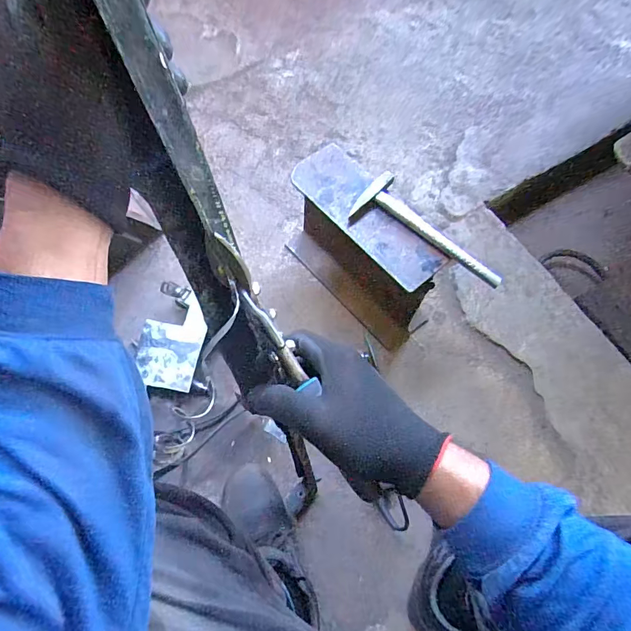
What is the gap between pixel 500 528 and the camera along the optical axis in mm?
263

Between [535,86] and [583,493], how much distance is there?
109.6 cm

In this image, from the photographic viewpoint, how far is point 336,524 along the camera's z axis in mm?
748

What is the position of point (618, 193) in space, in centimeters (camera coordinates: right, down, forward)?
(77.5, -31.3, 104.4)

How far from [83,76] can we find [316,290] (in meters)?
0.72

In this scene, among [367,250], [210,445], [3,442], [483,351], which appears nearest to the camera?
[3,442]

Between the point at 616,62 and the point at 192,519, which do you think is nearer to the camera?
the point at 192,519

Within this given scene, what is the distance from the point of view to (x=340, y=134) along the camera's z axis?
3.654ft

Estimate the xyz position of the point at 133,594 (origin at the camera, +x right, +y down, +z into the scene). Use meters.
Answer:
(-0.115, 0.176, 0.258)

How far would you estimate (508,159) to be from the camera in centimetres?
106.6

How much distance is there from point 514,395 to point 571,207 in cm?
63.3

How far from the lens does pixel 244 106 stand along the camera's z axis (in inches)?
45.57

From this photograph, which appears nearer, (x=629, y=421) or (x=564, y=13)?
(x=629, y=421)

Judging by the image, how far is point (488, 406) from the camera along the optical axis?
0.85 metres

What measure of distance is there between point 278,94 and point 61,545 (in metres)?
1.22

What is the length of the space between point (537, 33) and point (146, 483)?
1633 mm

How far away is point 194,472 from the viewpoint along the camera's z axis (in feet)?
2.52

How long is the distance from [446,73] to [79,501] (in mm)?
1385

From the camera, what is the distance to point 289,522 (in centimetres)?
73.6

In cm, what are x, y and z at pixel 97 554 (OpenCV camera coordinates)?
(-12.9, 14.2, 24.3)

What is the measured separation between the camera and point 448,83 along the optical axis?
1.20m

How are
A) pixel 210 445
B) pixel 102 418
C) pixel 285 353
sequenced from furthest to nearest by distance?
pixel 210 445, pixel 285 353, pixel 102 418

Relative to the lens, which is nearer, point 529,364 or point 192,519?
point 192,519
